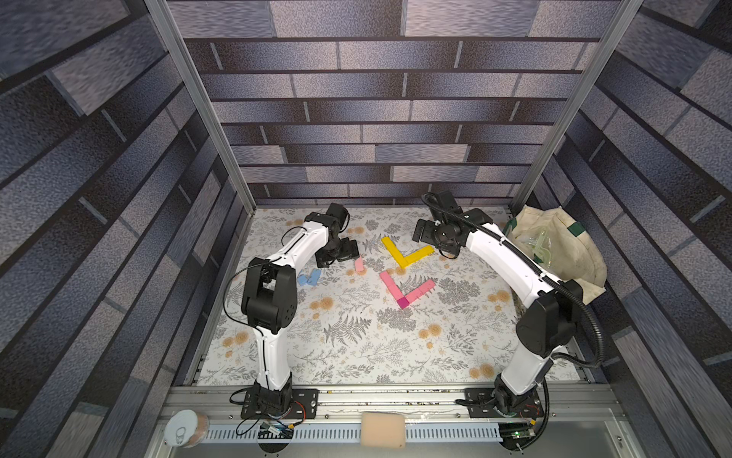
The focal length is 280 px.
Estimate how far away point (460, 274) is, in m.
1.02
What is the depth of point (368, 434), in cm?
71.1
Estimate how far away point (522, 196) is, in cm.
120.0
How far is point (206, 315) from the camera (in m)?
0.95
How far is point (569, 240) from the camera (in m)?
0.90
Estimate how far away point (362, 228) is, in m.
1.17
